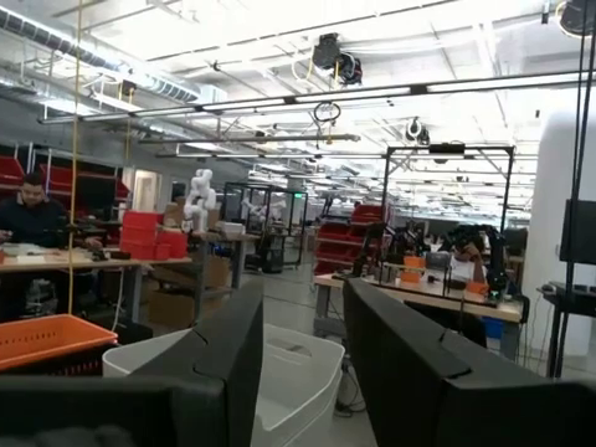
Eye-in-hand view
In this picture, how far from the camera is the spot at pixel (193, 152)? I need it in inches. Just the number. 195.1
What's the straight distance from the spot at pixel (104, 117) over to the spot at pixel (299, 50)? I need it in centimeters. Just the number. 242.2
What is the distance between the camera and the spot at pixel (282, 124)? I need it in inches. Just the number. 194.3
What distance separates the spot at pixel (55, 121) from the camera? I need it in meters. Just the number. 4.462
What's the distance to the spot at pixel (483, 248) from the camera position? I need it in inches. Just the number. 101.2
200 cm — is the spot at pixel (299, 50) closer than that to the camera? no
